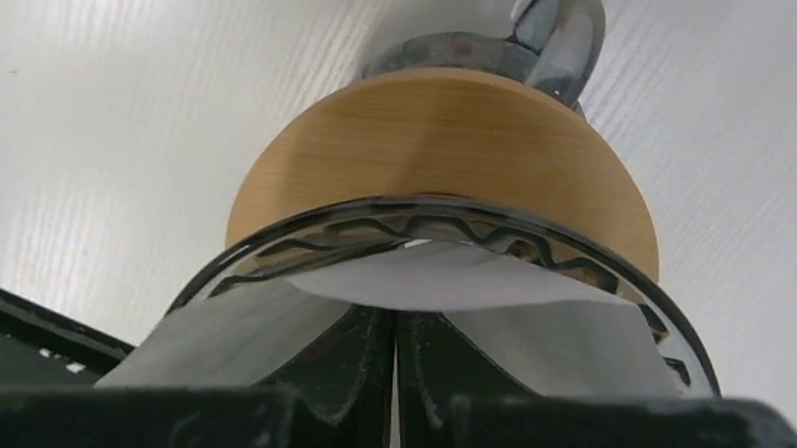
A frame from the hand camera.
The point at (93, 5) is 0.0cm above the work surface.
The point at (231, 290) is 16.1cm above the work surface.
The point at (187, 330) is 17.0cm above the work surface.
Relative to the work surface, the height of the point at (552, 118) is 10.4cm.
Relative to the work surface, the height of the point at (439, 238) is 15.3cm.
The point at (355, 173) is 10.5cm above the work surface.
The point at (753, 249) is 0.0cm above the work surface.
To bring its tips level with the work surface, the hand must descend 11.4cm.
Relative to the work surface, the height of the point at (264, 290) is 16.1cm.
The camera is 24.0cm above the work surface.
